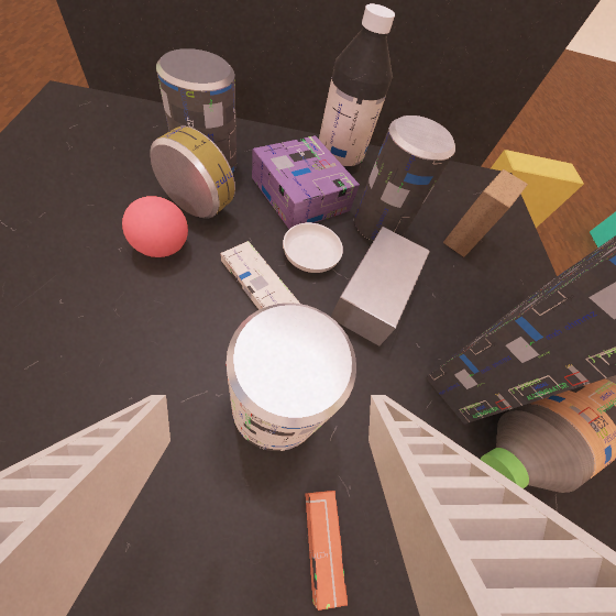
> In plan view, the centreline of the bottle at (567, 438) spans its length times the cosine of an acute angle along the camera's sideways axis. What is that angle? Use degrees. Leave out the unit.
24
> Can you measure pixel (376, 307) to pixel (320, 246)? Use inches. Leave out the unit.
4.4
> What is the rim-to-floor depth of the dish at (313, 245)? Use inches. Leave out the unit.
0.5
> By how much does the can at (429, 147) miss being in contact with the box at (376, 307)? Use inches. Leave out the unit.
0.5
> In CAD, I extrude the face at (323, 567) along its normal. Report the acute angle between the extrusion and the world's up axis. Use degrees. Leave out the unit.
0
